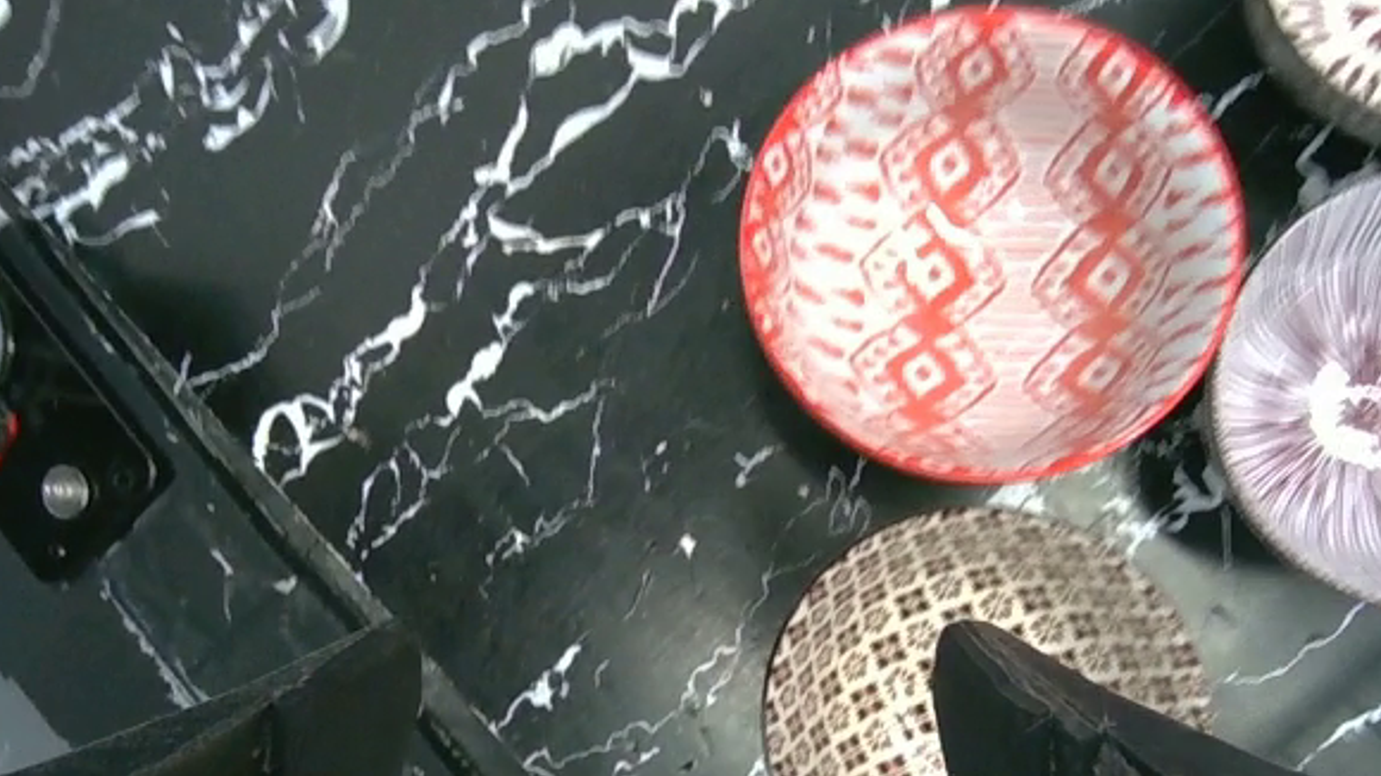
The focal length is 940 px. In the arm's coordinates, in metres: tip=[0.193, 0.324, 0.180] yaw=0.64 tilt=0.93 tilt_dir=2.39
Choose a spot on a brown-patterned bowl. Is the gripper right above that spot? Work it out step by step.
Brown-patterned bowl: at (851, 727)
Spot straight below the gripper: (799, 595)
Offset right in the picture ≈ 0.018 m
Offset up in the picture ≈ -0.040 m
Picture right, in the arm's axes = (cos(yaw), sin(yaw)) = (cos(0.64), sin(0.64)) = (0.802, 0.597)
Picture up, in the arm's axes = (-sin(yaw), cos(yaw)) = (-0.597, 0.802)
Move = offset right · picture right + offset up · picture up = 0.018 · (0.802, 0.597) + (-0.040) · (-0.597, 0.802) = (0.038, -0.021) m
Goal = tip + move = (0.193, 0.324) + (0.038, -0.021) = (0.231, 0.303) m
Length of the move = √(0.038² + (-0.021)²) = 0.043 m
Lined up (within 0.02 m)? 0.043 ≥ 0.02, so no
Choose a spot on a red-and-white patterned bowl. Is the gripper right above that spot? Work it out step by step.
Red-and-white patterned bowl: at (994, 213)
Spot straight below the gripper: (799, 595)
Offset right in the picture ≈ 0.060 m
Offset up in the picture ≈ 0.111 m
Picture right, in the arm's axes = (cos(yaw), sin(yaw)) = (cos(0.64), sin(0.64)) = (0.802, 0.597)
Picture up, in the arm's axes = (-sin(yaw), cos(yaw)) = (-0.597, 0.802)
Move = offset right · picture right + offset up · picture up = 0.060 · (0.802, 0.597) + 0.111 · (-0.597, 0.802) = (-0.018, 0.125) m
Goal = tip + move = (0.193, 0.324) + (-0.018, 0.125) = (0.175, 0.449) m
Length of the move = √((-0.018)² + 0.125²) = 0.126 m
Lined up (within 0.02 m)? 0.126 ≥ 0.02, so no
